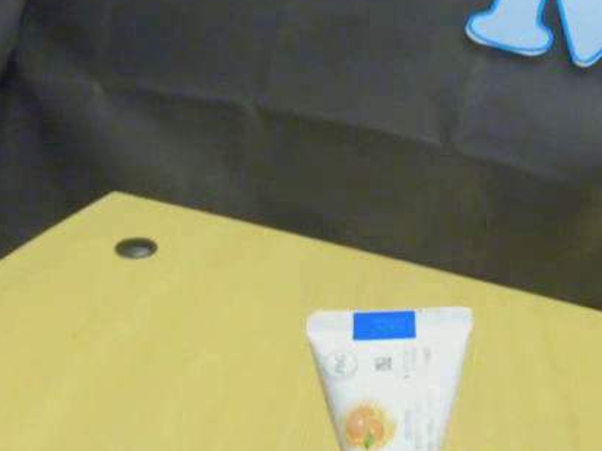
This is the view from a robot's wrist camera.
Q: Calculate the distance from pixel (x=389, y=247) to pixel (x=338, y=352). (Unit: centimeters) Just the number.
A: 62.1
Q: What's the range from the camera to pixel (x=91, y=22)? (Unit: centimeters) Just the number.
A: 73.5
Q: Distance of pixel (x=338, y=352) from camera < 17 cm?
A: yes
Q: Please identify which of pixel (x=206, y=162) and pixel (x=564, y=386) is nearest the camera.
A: pixel (x=564, y=386)
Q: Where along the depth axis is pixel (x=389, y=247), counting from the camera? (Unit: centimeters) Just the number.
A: 70.1
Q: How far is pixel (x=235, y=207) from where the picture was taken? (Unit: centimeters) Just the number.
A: 75.8
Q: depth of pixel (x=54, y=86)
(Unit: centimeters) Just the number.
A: 81.1
